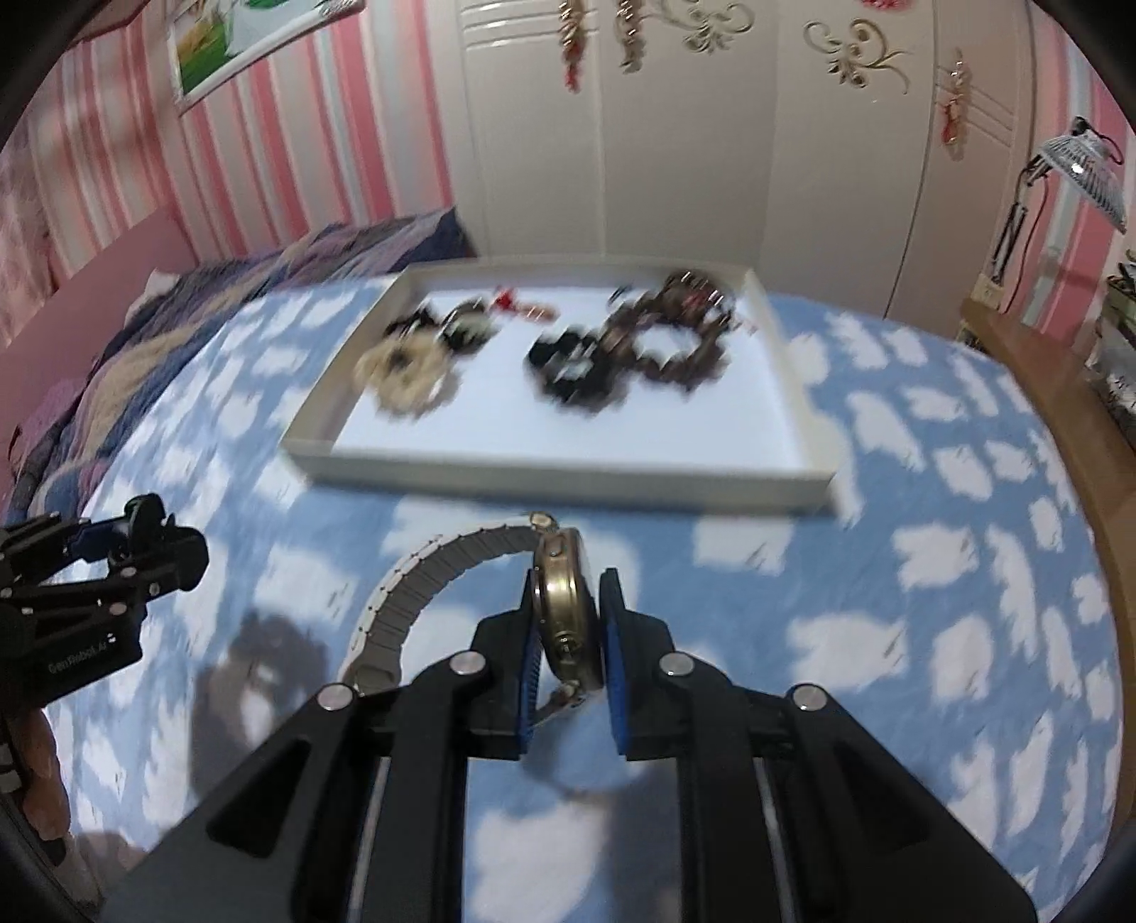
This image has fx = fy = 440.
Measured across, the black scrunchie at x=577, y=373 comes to 4.7 cm.
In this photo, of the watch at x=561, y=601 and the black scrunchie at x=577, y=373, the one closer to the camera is the watch.
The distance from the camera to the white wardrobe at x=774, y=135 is 70.1 cm.
